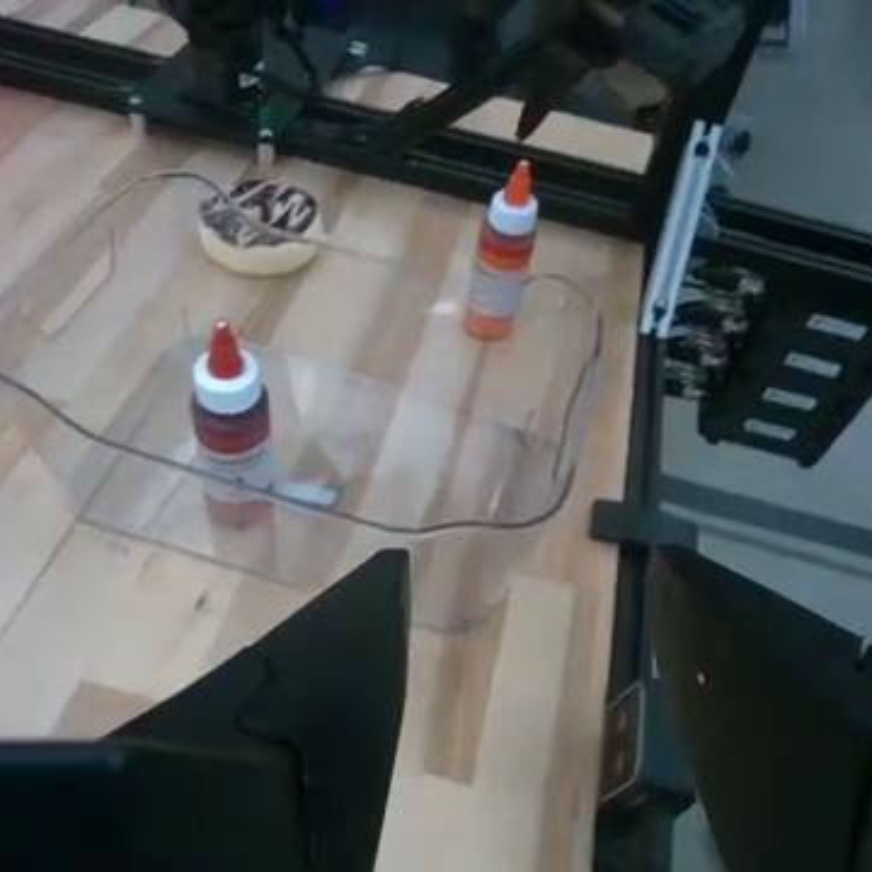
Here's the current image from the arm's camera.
Report the distance the orange-capped bottle at pixel x=507, y=233 lies ahead of the fingertips along the gripper's heading. Measure in centimetres. Roughly is fine. Reply in plain English. About 39 cm, forward only.
is the red-capped bottle at pixel x=233, y=432 left of the jaws
True or false? true
Still short of the red-capped bottle at pixel x=233, y=432 after the jaws advance 50 cm straight ahead? True or false? false
